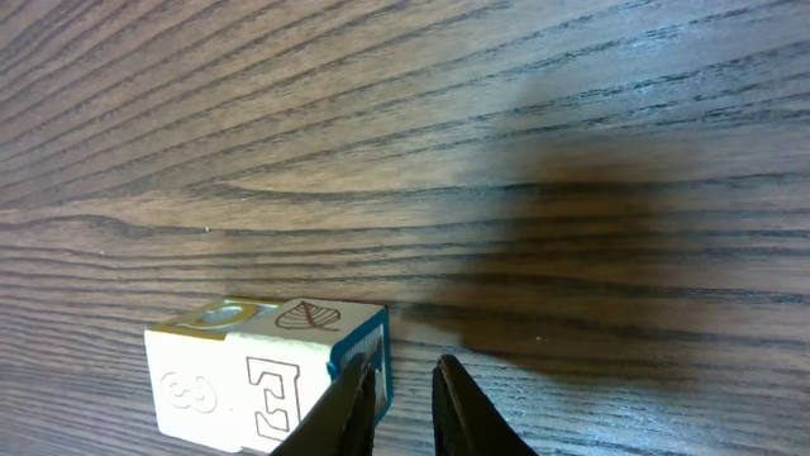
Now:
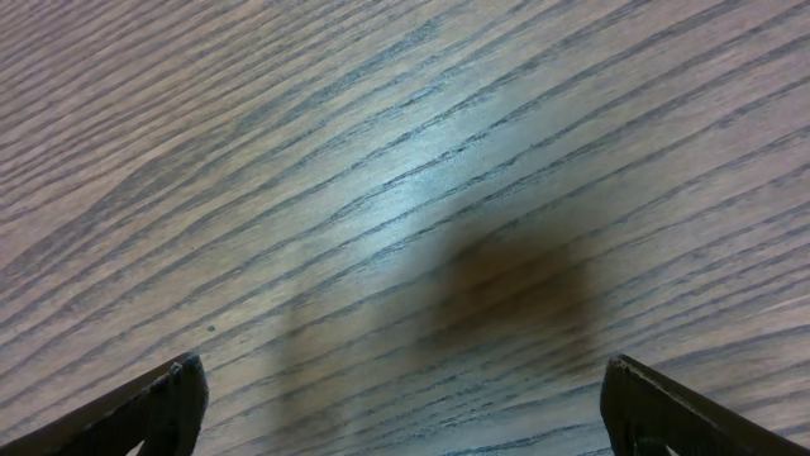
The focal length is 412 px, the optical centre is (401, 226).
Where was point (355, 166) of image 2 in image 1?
out of view
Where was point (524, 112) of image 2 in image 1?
out of view
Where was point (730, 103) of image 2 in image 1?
out of view
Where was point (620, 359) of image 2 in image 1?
on the gripper
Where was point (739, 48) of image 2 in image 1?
out of view
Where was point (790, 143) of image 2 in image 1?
out of view
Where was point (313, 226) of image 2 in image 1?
out of view
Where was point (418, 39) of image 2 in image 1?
out of view
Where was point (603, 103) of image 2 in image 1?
out of view
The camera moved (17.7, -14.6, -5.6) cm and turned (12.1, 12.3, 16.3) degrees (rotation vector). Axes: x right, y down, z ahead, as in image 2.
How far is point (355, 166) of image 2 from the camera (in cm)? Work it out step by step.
Same point in image 1: out of view, so can't triangulate
Depth by eye: about 13.1 cm
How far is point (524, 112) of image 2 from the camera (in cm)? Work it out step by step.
Same point in image 1: out of view, so can't triangulate
Depth by eye: about 12.3 cm
